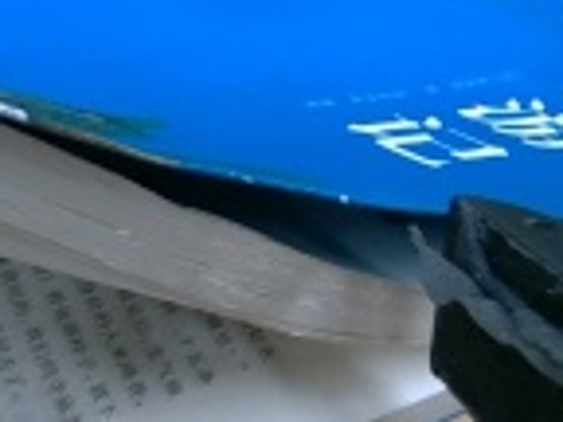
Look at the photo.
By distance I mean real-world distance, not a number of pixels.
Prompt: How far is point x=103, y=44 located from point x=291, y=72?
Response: ~0.043 m

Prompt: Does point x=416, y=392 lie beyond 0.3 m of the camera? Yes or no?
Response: no

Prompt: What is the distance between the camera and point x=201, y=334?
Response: ~0.159 m

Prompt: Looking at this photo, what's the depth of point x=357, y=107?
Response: ~0.194 m

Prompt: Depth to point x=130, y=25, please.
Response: ~0.193 m

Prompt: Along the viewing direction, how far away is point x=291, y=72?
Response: ~0.197 m

